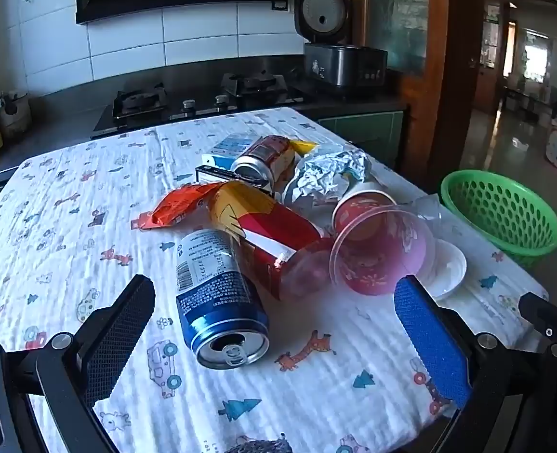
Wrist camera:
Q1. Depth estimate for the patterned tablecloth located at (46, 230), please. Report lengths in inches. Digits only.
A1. 13.8

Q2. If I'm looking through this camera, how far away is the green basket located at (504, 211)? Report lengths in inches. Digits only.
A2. 20.8

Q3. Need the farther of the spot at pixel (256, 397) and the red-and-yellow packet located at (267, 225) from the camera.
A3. red-and-yellow packet located at (267, 225)

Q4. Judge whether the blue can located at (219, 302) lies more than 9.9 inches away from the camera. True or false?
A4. False.

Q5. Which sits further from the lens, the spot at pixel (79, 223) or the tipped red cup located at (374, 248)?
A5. spot at pixel (79, 223)

